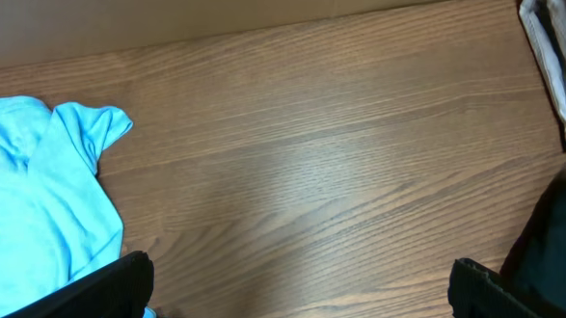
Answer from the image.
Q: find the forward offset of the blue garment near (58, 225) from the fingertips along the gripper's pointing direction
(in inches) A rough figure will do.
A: 9 in
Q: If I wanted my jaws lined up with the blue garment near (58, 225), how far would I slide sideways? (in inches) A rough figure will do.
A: 11 in to the left
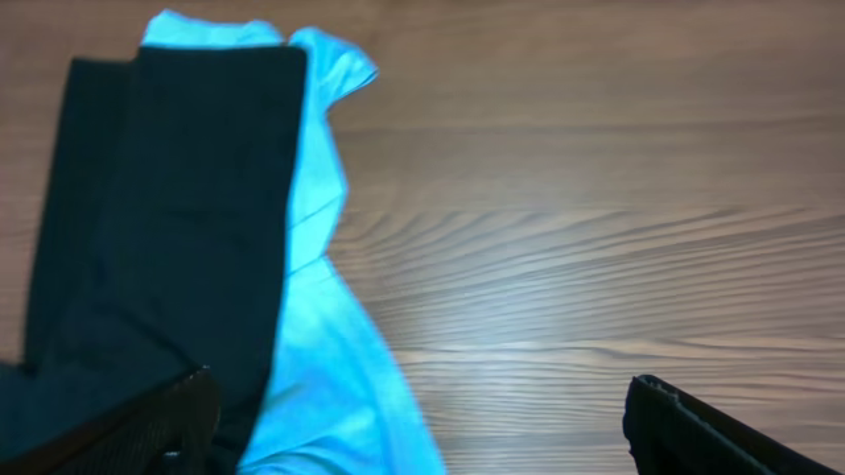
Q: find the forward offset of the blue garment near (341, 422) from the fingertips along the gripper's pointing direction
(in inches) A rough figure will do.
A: 7 in
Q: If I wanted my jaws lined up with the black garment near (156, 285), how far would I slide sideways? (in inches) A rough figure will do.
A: 9 in to the left
